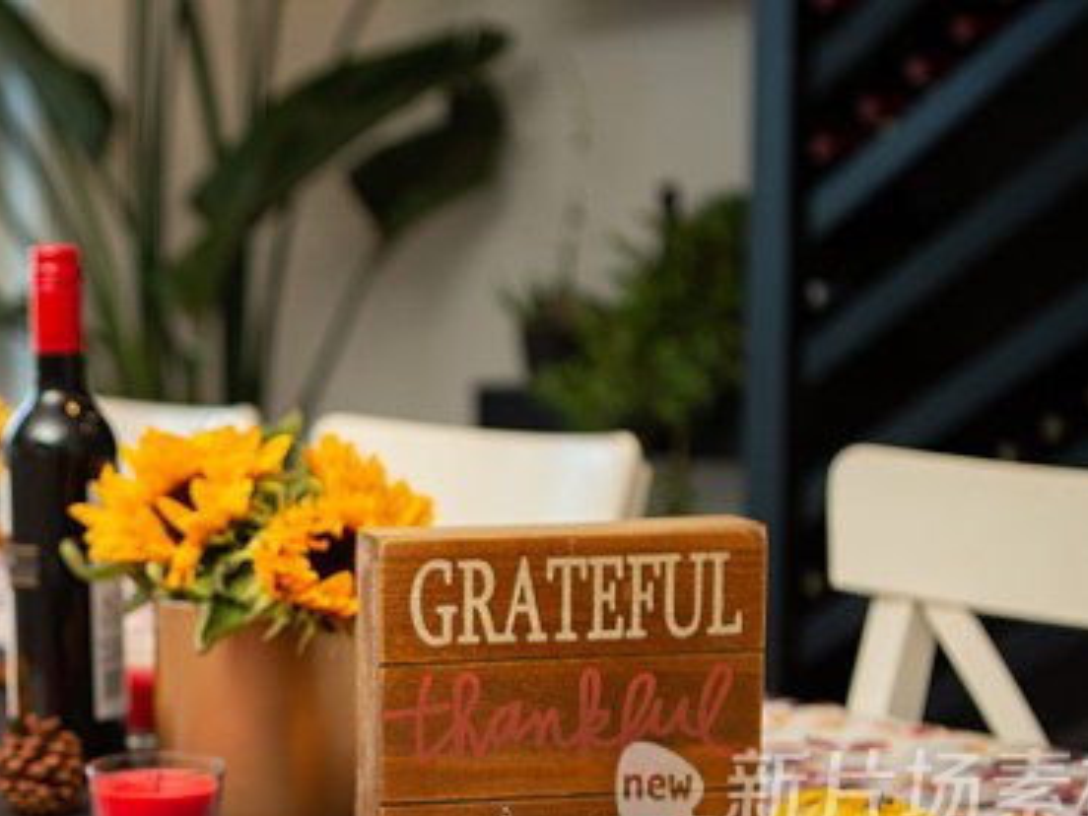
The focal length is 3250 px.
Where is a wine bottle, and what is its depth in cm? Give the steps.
Position in the image: (39, 530)
Opposite edges: (45, 246), (93, 755)
Size in pixels = sqrt((93 - 45)^2 + (755 - 246)^2) = 511 px
Actual size: about 29.6 cm
Distance = focal length * actual size / size in pixels = 3250 * 29.6 / 511 = 188.3 cm
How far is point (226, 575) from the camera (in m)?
1.71
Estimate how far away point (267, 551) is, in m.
1.67
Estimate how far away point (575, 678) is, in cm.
150.1
